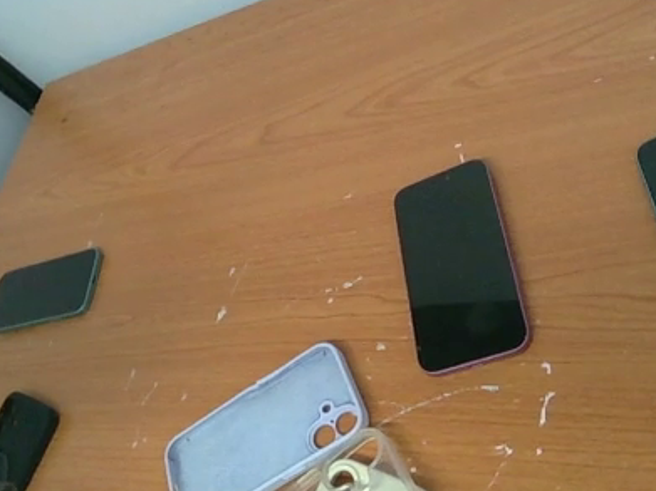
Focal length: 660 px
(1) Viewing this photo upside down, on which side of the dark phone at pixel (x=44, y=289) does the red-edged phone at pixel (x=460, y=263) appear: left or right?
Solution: left
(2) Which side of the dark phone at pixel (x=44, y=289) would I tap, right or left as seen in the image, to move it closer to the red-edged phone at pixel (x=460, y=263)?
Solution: left
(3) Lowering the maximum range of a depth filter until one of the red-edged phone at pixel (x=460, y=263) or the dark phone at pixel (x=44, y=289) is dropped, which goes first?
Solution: the dark phone
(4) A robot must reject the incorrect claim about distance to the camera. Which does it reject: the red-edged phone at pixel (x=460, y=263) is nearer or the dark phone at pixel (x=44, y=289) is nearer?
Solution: the dark phone is nearer
